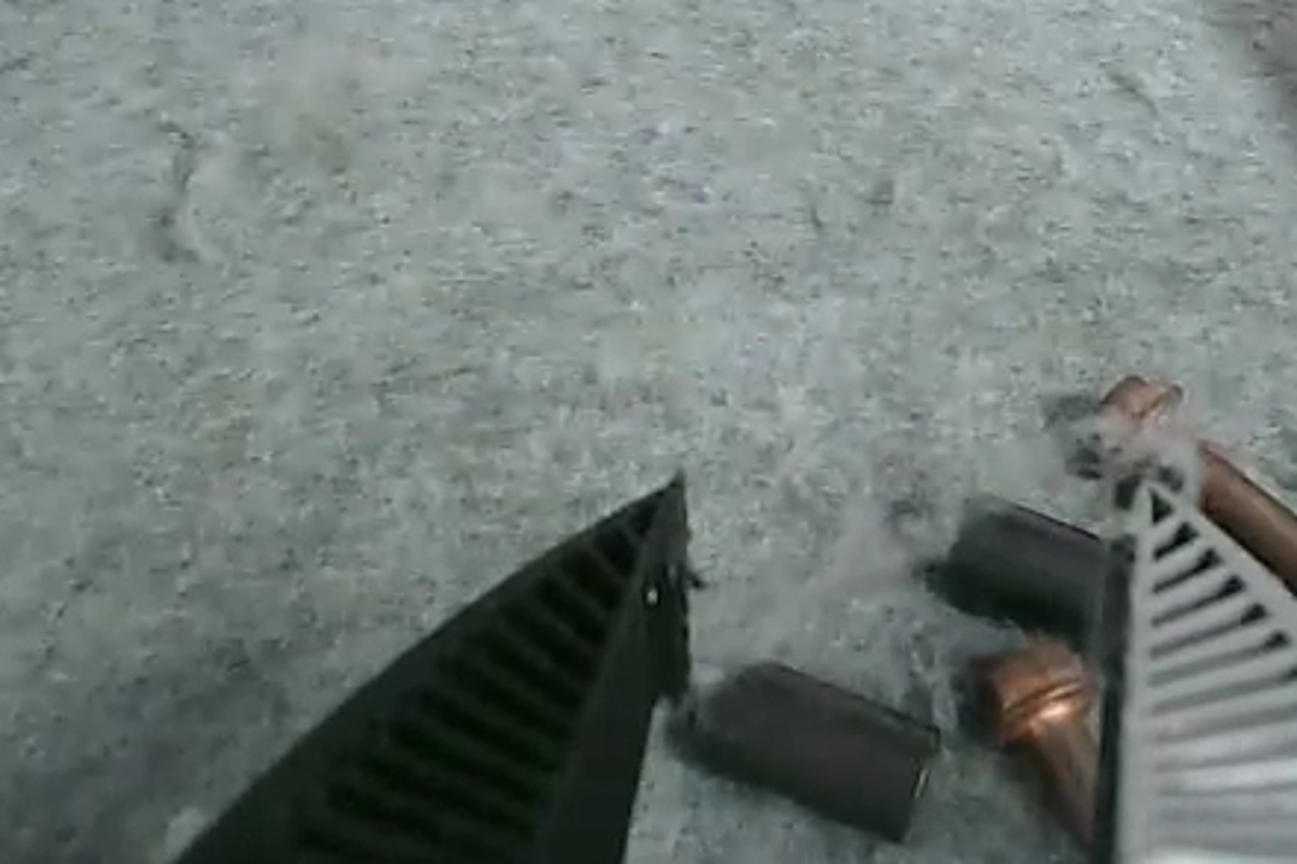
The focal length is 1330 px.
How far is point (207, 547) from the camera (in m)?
0.219
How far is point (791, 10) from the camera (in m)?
0.339
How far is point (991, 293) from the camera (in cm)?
27.1
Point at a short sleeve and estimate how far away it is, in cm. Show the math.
Location: (815, 747)
Opposite edges: (781, 797), (826, 682)
Size in the image = √((826 − 781)² + (797 − 682)²) = 123 px
Physical size ≈ 1.7 cm
Distance from the camera = focal length × physical size / size in the image = 1330 × 1.7 / 123 = 18.4 cm
